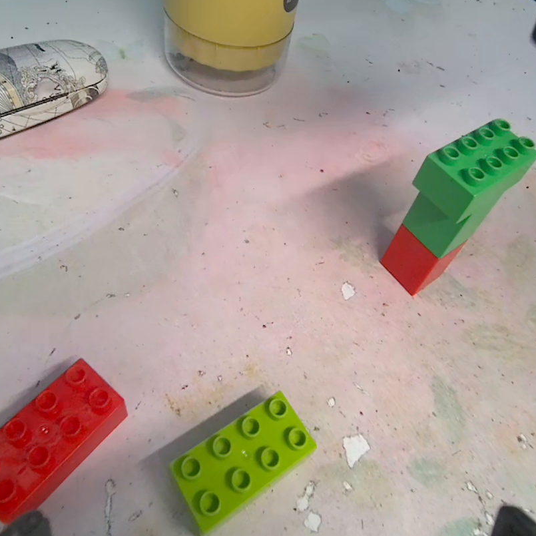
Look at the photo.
### What would a ruler say the lime brick at column 245, row 457 is, lengthwise?
6.2 centimetres

